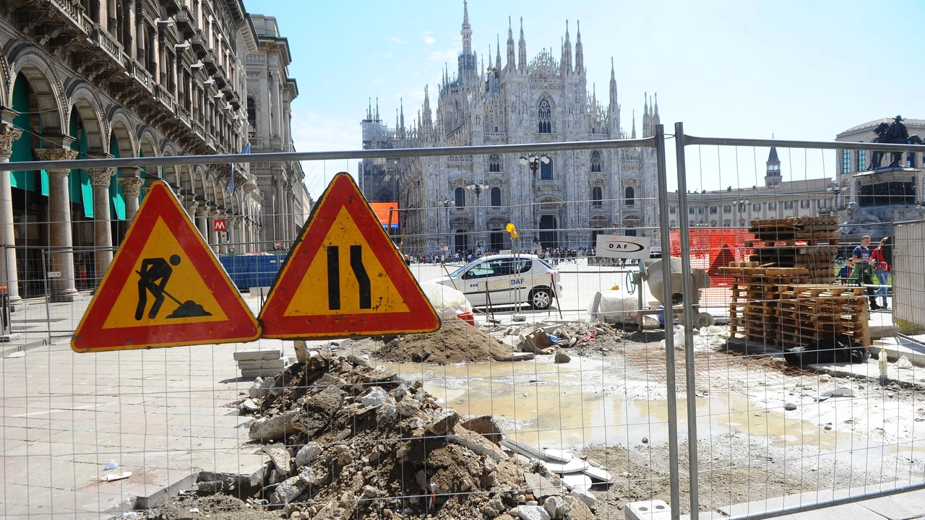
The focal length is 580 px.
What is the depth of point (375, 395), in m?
4.754
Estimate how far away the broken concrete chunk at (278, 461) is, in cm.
403.7
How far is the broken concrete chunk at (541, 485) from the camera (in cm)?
376.6
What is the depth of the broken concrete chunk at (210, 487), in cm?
390.6
